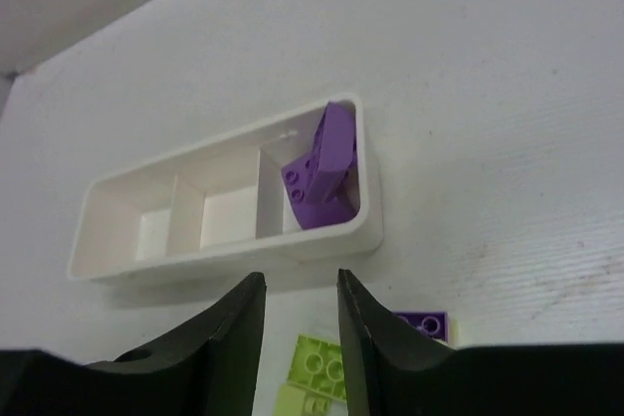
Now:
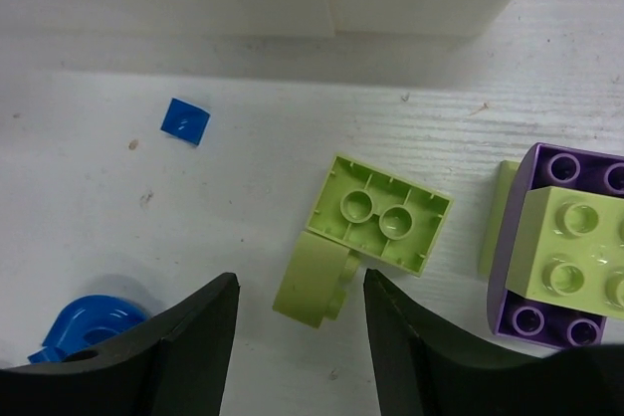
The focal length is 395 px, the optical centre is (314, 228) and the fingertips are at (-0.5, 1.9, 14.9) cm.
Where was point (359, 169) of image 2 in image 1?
[313, 340]
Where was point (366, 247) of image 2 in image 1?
[322, 389]
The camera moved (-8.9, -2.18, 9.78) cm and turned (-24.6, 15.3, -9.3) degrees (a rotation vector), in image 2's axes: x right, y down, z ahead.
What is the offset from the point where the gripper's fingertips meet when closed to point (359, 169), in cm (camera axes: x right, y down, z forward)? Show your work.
Match in image 1: (313, 340)
Lens distortion: small
With the camera's turn undone = (313, 340) rotated by (24.6, -15.3, 9.3) degrees = (201, 157)
Shift in x = 201 - 359 = -158 px
Pixels from centre = 201 - 314 = -113 px
Depth = (focal length · move right - pixels from centre · move ahead) / shift = (395 · (-8.9) - (-113) · 9.78) / (-158) = (-3515.5 - (-1105.14)) / (-158) = -2410.36 / (-158) = 15.3 cm
Right of the camera = (x - centre x) · depth / focal length = (359 - 314) · 15.3 / 395 = 1.7 cm
Down from the camera = (y - centre y) · depth / focal length = (169 - 228) · 15.3 / 395 = -2.3 cm
From the fingertips = (right, down, depth) - fingertips = (1.7, -2.3, 15.3) - (-0.5, 1.9, 14.9) = (2.2, -4.2, 0.4) cm
Between the fingers? no
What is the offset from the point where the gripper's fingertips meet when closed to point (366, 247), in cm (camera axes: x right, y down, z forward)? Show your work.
Match in image 1: (322, 389)
Lens distortion: small
With the camera's turn undone = (322, 389) rotated by (24.6, -15.3, 9.3) degrees = (205, 204)
Shift in x = 205 - 366 = -161 px
Pixels from centre = 205 - 314 = -109 px
Depth = (focal length · move right - pixels from centre · move ahead) / shift = (395 · (-8.9) - (-109) · 9.78) / (-161) = (-3515.5 - (-1066.02)) / (-161) = -2449.48 / (-161) = 15.2 cm
Right of the camera = (x - centre x) · depth / focal length = (366 - 314) · 15.2 / 395 = 2.0 cm
Down from the camera = (y - centre y) · depth / focal length = (247 - 228) · 15.2 / 395 = 0.7 cm
From the fingertips = (right, down, depth) - fingertips = (2.0, 0.7, 15.2) - (-0.5, 1.9, 14.9) = (2.5, -1.2, 0.3) cm
Between the fingers? maybe
